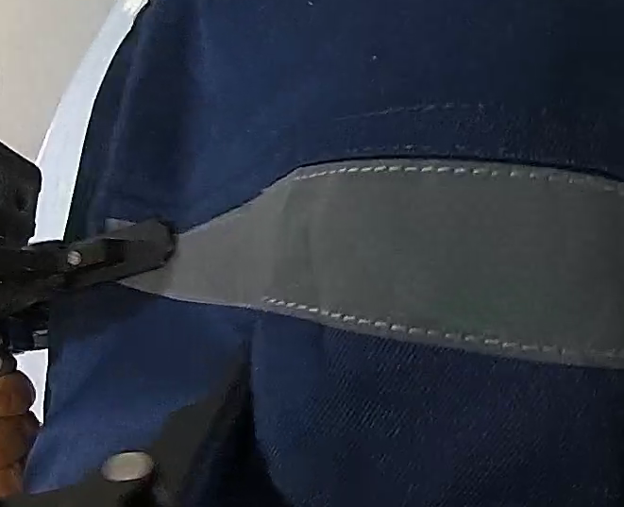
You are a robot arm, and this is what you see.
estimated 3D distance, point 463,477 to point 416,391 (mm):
14
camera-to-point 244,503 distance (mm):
93
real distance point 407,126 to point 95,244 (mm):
141
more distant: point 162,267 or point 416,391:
point 162,267
